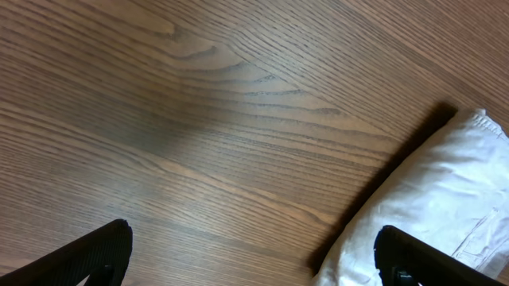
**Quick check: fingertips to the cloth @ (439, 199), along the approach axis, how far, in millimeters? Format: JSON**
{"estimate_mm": 163}

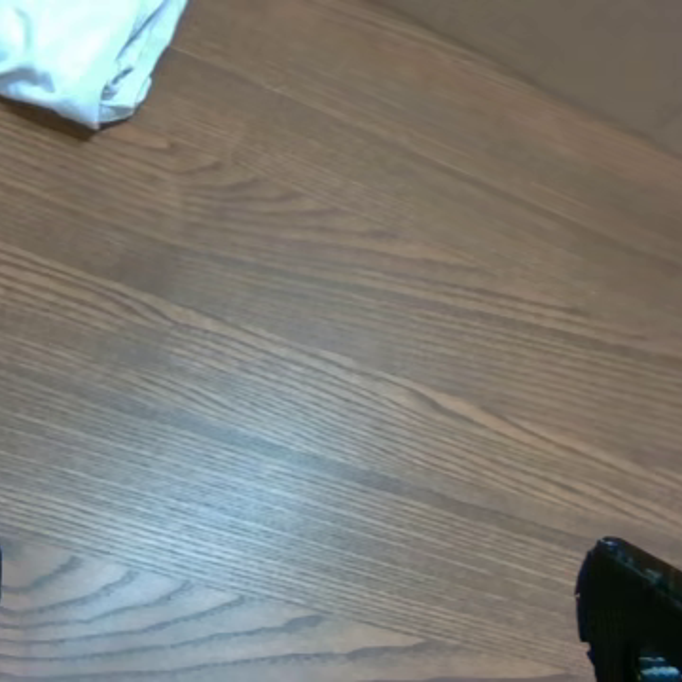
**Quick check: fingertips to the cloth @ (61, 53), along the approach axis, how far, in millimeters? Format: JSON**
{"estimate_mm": 354}

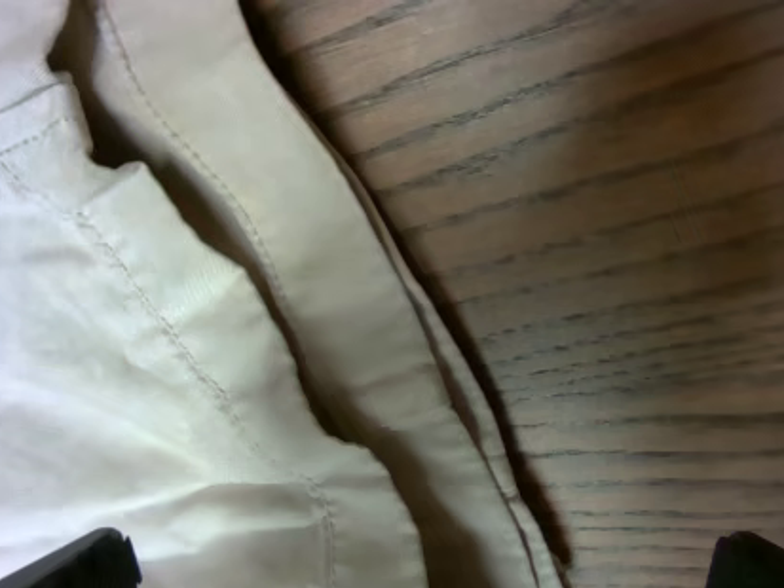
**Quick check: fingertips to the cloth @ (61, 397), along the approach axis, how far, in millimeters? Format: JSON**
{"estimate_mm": 71}

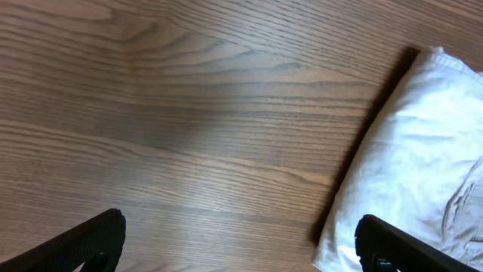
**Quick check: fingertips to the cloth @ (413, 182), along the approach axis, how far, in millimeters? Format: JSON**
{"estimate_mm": 169}

